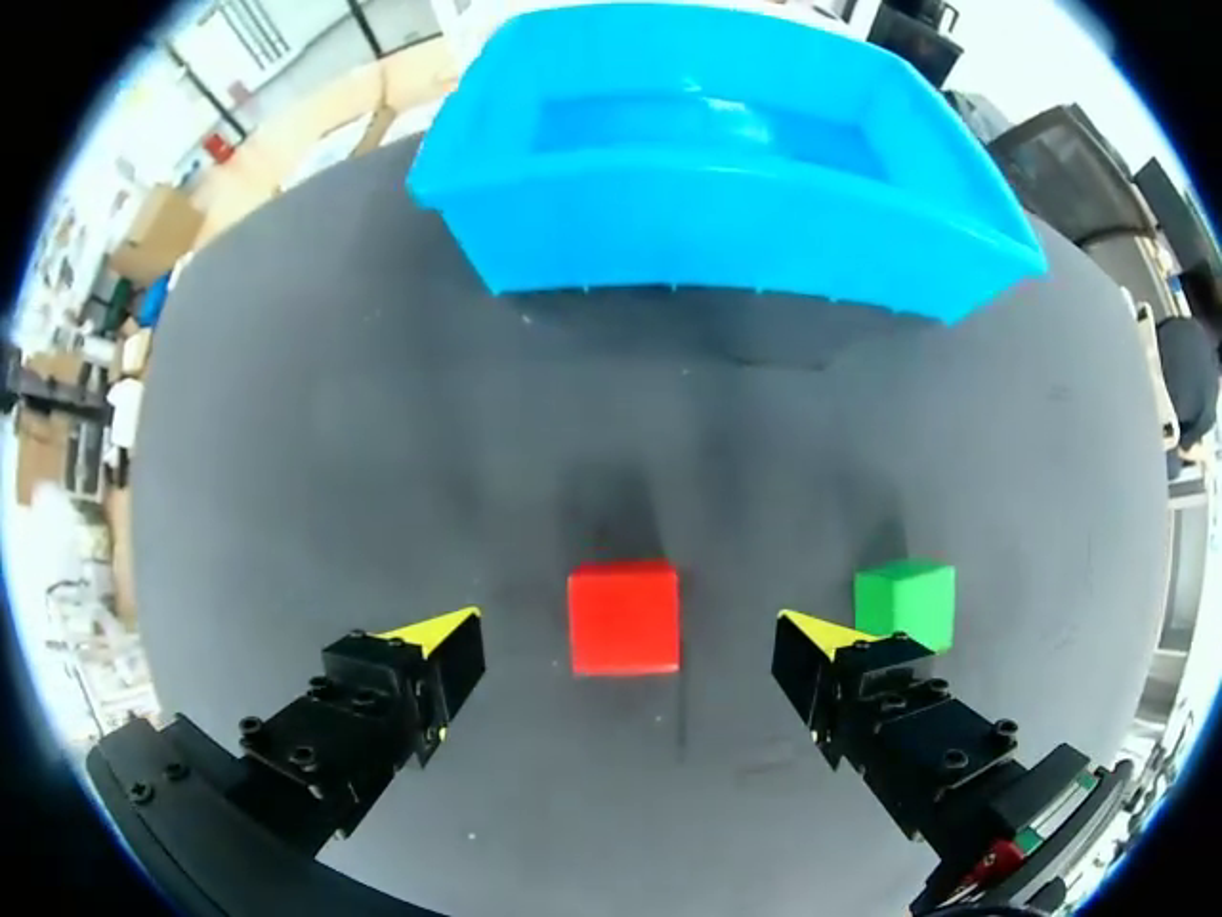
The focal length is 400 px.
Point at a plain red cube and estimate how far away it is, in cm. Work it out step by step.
Location: (621, 600)
Opposite edges: (569, 620), (678, 616)
Size in pixels = sqrt((678 - 569)^2 + (620 - 616)^2) = 109 px
True size ≈ 2.9 cm
Depth = focal length * true size / size in pixels = 400 * 2.9 / 109 = 10.6 cm
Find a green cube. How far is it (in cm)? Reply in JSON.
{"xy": [905, 597], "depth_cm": 10.3}
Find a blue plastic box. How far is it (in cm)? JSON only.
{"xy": [669, 172], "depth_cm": 8.1}
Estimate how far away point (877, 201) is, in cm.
7.8
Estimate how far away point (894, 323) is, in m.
0.145
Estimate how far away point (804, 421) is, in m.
0.139
